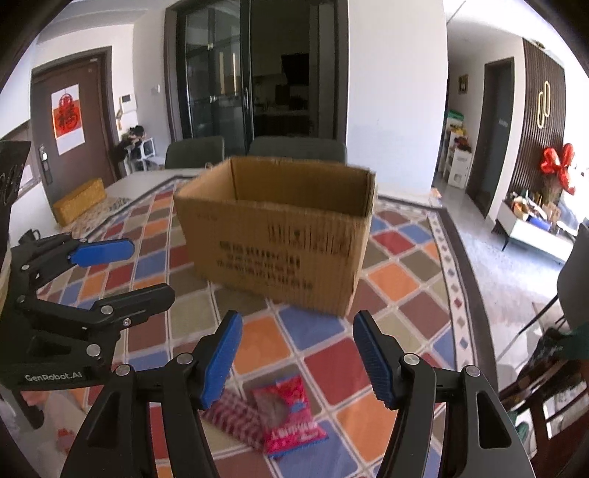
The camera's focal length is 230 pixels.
How far back from the lens is the spot at 336,443? [meters]
Answer: 0.158 m.
How far back from the lens is the spot at 278,388? [meters]
Answer: 0.201 m.
How far back from the lens is the spot at 469,337? [meters]
Answer: 0.234 m.
